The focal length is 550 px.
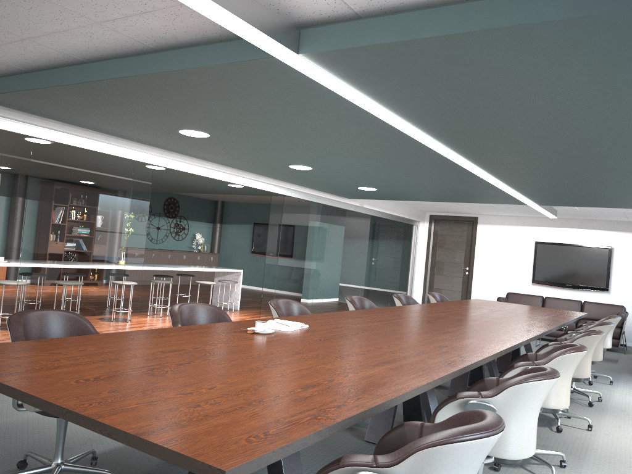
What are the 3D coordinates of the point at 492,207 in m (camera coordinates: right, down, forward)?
(3.10, -0.51, 9.59)

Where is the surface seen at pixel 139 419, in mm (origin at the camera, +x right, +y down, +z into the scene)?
(-442, 459, 1374)

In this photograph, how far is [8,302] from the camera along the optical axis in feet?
14.5

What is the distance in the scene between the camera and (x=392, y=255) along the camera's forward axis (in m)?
10.7

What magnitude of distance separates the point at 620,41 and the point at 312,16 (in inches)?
48.3

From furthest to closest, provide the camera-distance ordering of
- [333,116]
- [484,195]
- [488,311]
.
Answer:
[484,195] → [488,311] → [333,116]

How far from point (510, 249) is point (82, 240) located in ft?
27.4

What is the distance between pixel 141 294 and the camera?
1043 cm

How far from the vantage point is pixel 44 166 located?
460 centimetres

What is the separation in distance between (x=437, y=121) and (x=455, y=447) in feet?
7.91

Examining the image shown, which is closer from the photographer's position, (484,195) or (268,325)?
(268,325)

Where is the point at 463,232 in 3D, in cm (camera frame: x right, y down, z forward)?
(307, -10, 1136)

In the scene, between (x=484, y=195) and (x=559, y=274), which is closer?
(x=484, y=195)

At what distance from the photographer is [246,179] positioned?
22.3ft

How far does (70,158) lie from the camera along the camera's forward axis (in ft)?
15.7

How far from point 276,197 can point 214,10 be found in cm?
538

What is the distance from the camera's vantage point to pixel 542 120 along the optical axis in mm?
3128

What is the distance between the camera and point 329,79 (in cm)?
272

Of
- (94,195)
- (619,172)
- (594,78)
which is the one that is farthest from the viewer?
(94,195)

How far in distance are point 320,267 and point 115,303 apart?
3.72 metres

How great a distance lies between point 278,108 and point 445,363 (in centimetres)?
186

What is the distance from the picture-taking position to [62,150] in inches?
186

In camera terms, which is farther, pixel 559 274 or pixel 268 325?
pixel 559 274
